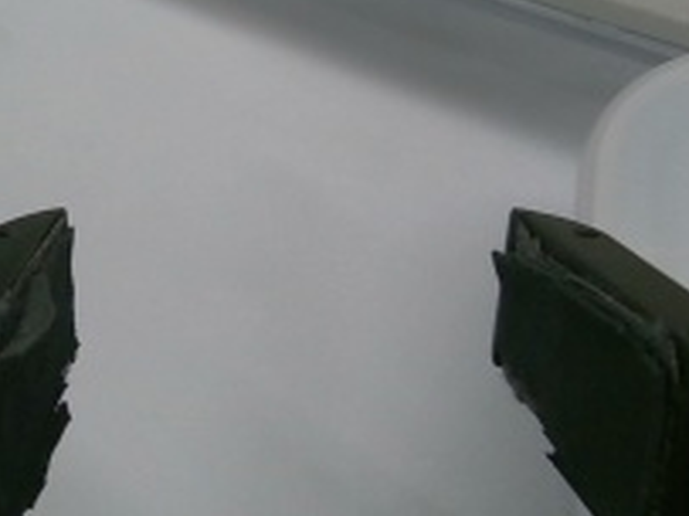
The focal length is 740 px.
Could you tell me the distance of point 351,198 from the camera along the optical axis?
23.1cm

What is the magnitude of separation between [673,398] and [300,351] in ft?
0.474

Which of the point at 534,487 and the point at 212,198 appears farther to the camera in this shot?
the point at 212,198

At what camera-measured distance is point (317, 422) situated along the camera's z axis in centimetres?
20.1

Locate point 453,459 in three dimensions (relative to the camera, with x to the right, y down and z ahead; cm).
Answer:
(2.6, 5.0, 19.2)

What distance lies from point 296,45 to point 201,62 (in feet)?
0.117

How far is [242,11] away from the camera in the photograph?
0.897ft

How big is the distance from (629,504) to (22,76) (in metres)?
0.270

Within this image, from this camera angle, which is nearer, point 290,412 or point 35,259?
point 35,259

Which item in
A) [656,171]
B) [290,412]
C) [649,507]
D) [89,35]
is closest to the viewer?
[649,507]

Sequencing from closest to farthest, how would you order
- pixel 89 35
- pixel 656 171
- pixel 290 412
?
pixel 656 171 → pixel 290 412 → pixel 89 35

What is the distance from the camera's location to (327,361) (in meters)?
0.208

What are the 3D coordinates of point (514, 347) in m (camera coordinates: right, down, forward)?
(0.021, 0.011, 0.101)

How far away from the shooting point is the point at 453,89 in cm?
24.3

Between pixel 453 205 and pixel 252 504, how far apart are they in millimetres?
102

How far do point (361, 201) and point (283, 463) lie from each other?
81mm

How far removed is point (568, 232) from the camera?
0.099 metres

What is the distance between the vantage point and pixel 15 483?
0.242 ft

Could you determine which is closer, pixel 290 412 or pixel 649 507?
pixel 649 507

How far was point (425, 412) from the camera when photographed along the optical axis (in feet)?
0.652

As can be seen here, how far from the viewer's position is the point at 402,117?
241 millimetres

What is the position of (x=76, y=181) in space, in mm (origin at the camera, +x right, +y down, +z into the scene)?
(-95, -27, 249)
